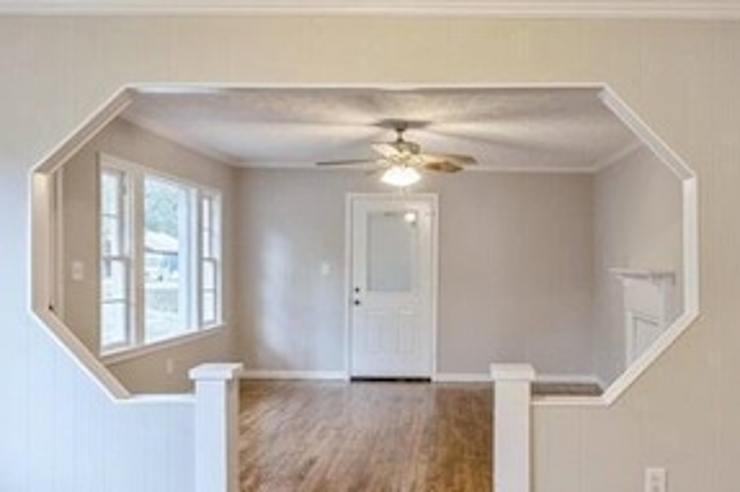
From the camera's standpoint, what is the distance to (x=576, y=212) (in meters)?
7.98

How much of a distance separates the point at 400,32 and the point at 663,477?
2.19 meters

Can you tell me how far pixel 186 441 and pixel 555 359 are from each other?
5.50m

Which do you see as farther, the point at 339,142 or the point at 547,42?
the point at 339,142

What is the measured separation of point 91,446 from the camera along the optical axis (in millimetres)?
3291

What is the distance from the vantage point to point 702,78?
3132 millimetres

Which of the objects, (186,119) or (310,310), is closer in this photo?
(186,119)

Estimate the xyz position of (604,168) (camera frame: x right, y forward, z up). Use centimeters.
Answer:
(240, 753, 77)

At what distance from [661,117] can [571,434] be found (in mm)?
1401

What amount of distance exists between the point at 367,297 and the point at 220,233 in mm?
1670

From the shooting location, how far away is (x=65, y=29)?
3.40 metres

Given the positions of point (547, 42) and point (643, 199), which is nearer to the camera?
point (547, 42)

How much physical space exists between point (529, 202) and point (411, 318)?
1.79 m

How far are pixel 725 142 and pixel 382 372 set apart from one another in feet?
18.1

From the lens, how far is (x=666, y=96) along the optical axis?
3.14 metres

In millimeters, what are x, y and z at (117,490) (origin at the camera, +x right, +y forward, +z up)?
(-1060, 3280, -1053)

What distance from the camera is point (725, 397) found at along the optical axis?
303cm

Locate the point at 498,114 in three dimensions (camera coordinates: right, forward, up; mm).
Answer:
(926, 5331, 909)

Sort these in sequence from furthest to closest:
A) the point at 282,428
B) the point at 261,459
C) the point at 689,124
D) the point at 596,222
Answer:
the point at 596,222, the point at 282,428, the point at 261,459, the point at 689,124

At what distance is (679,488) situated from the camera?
120 inches

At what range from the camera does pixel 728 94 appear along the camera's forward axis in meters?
3.11

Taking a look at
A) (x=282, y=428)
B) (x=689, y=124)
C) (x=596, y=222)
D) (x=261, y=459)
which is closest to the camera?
(x=689, y=124)

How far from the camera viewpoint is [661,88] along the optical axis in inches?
124
